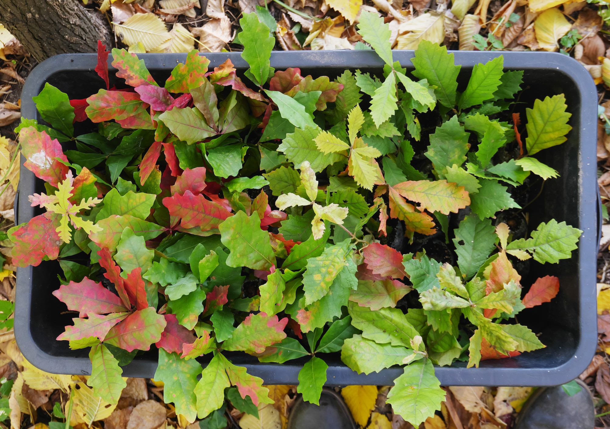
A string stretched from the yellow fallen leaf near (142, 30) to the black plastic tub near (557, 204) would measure 66.3 cm.
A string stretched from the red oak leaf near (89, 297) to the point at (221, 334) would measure 14.6 cm.
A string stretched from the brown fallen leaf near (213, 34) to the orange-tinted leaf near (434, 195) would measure 47.7 cm.
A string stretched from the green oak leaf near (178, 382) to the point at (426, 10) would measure 69.1 cm.
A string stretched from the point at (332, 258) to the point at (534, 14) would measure 59.2 cm.
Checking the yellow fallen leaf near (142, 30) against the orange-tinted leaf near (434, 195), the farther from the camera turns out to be the yellow fallen leaf.
